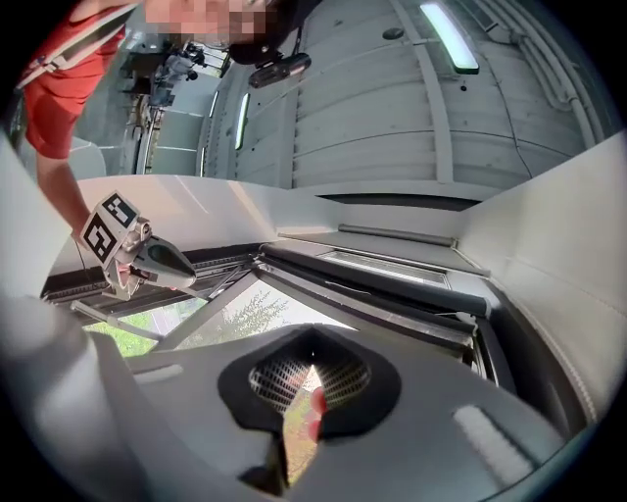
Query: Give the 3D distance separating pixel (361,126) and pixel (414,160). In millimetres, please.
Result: ~626mm
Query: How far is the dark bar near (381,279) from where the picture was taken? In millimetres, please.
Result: ~302mm
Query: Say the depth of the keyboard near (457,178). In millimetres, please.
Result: No keyboard in view
